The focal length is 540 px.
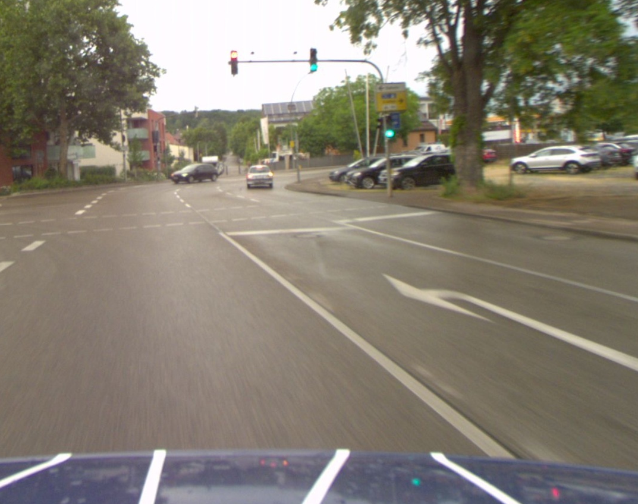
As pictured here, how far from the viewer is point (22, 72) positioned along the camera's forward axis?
1133 inches

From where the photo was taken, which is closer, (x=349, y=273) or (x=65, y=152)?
(x=349, y=273)

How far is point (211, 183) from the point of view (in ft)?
132

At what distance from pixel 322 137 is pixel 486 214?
47692 mm

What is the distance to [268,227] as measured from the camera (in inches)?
579

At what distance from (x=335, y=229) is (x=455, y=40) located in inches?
393

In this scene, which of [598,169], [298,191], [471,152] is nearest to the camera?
[471,152]

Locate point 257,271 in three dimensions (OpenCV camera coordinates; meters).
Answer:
(-1.04, 0.32, 8.81)

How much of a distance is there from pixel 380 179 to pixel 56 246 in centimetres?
1721

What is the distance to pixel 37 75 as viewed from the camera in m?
29.2

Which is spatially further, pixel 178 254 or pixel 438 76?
pixel 438 76

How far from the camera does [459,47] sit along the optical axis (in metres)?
20.3

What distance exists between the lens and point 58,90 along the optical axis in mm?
29424

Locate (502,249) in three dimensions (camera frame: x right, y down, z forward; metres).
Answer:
(3.11, -0.13, 11.33)

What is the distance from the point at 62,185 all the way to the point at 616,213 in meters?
30.5

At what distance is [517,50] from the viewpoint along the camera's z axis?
49.1 feet

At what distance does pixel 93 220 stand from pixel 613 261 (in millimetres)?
13417

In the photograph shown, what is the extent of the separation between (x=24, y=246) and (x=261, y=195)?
1717 cm

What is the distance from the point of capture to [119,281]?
7.91 m

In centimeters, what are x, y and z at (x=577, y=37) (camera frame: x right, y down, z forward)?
(582, -518, 1459)

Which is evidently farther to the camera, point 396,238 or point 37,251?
point 396,238

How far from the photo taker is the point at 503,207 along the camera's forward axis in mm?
18377

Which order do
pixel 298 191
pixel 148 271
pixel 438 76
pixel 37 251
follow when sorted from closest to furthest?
pixel 148 271 → pixel 37 251 → pixel 438 76 → pixel 298 191
